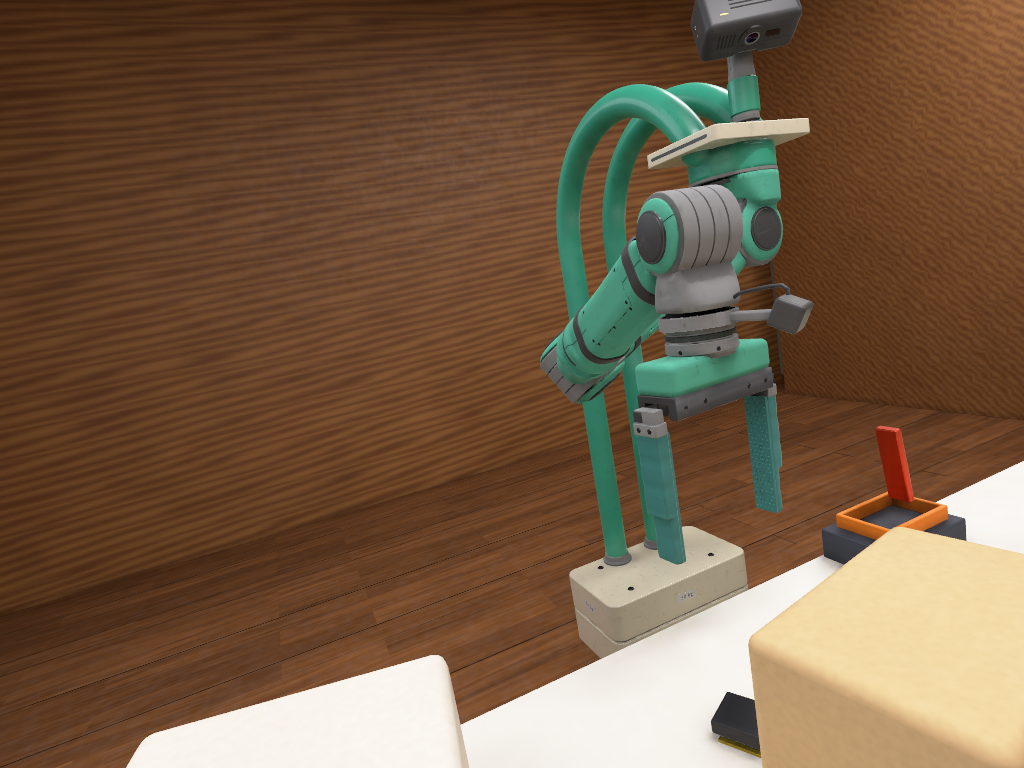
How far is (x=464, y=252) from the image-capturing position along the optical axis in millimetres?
3867

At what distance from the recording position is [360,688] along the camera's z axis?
11.76 inches

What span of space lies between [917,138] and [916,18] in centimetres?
65.6

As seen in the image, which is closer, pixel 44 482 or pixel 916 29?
pixel 44 482

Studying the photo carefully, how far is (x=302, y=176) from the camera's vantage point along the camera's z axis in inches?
135.16

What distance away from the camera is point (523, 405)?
13.553 ft

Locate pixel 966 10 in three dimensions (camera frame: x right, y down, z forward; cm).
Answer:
(244.4, -200.8, 307.3)

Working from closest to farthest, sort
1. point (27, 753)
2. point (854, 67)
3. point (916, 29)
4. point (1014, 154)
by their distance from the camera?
1. point (27, 753)
2. point (1014, 154)
3. point (916, 29)
4. point (854, 67)

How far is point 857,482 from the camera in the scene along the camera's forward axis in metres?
2.823

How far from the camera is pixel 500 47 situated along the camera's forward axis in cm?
385.3

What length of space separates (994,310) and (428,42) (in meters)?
3.755

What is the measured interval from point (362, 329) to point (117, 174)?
1515 mm

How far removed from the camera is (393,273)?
145.32 inches

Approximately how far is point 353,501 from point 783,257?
3681 mm

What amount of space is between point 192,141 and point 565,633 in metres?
3.209

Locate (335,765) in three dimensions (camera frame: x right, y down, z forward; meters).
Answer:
(-0.077, 0.167, 0.250)

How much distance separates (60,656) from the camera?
8.156ft

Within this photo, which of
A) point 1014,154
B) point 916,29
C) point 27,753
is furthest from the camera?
point 916,29

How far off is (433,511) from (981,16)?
158.77 inches

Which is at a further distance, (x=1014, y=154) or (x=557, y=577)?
(x=1014, y=154)

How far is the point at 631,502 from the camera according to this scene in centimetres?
306.3

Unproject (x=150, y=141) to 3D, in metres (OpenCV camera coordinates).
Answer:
(-1.973, -1.324, 3.119)
